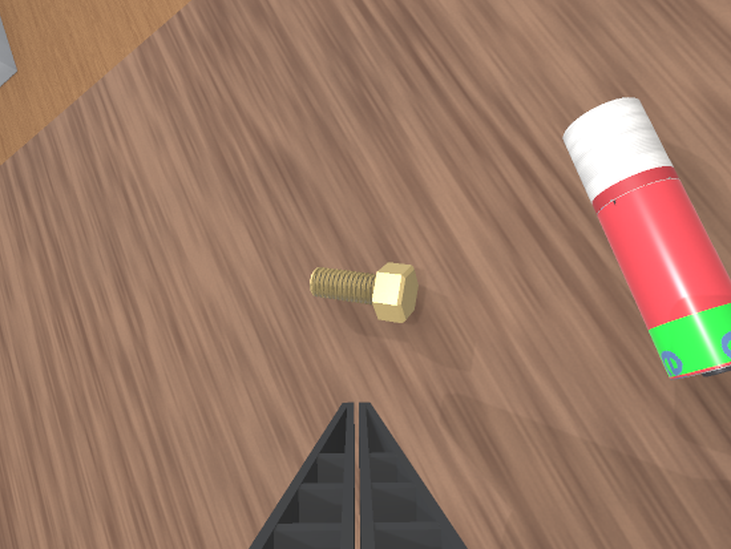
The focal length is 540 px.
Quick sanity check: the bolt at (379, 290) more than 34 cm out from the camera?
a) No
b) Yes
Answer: a) No
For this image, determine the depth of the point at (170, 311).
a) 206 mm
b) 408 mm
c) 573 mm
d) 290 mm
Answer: a) 206 mm
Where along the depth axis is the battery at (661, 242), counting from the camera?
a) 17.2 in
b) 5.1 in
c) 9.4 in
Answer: b) 5.1 in
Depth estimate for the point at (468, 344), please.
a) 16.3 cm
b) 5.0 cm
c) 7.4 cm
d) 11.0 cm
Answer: a) 16.3 cm
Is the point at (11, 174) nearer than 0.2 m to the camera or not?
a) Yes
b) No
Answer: b) No
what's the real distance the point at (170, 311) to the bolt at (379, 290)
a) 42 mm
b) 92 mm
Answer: b) 92 mm
